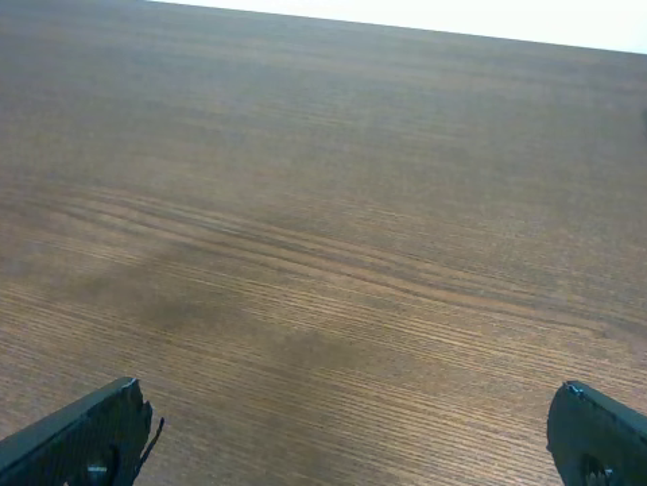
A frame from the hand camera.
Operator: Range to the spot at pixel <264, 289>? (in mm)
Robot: 280 millimetres
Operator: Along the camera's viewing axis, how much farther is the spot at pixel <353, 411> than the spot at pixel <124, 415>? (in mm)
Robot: 136 millimetres
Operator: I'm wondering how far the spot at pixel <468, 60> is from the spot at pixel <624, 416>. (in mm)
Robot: 499 millimetres
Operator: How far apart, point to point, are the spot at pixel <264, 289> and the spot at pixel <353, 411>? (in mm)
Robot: 95 millimetres
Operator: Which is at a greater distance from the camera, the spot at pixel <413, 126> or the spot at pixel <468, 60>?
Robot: The spot at pixel <468, 60>
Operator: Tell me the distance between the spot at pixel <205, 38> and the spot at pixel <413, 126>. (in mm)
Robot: 308 millimetres
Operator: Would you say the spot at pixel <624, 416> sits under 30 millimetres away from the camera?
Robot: No
